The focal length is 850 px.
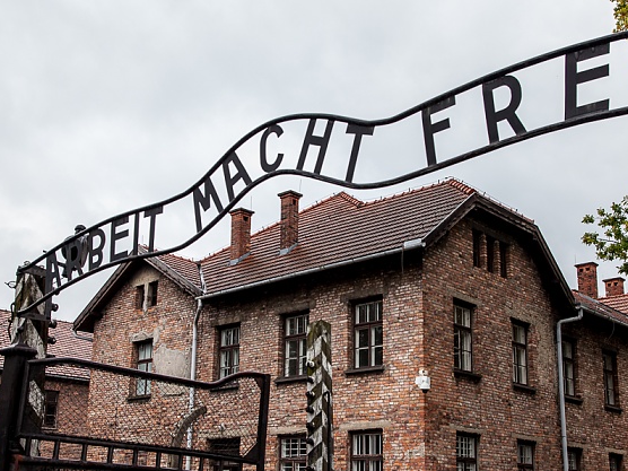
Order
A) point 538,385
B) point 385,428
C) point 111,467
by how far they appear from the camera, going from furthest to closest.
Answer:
point 538,385 > point 385,428 > point 111,467

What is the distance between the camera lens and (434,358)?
1734 centimetres

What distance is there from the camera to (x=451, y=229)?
18.7 meters

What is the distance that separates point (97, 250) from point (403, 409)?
34.9ft

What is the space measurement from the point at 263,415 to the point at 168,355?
16.6m

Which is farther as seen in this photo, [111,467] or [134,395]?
[134,395]

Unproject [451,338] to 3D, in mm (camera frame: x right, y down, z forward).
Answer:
(2898, 2170, 17987)

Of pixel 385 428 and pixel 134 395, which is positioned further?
pixel 134 395

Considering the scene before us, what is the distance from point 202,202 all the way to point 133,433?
1.84m

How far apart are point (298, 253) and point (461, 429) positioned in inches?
243

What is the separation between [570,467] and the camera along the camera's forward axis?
69.6 feet

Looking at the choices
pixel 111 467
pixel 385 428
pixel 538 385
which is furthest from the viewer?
pixel 538 385

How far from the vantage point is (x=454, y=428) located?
57.0 ft

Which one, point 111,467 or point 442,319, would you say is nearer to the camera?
point 111,467

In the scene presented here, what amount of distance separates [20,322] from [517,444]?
46.3 ft

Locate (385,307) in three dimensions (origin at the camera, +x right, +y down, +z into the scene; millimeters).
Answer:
(1520, 1532, 18072)

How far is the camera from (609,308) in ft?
93.1

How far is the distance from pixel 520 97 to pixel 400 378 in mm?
13161

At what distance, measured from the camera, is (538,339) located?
2071 cm

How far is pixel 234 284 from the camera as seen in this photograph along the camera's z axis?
2135 centimetres

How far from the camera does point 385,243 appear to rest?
60.2 ft

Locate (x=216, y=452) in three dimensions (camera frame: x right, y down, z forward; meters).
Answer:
(-0.67, 1.50, 5.91)

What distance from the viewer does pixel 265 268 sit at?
70.2 feet
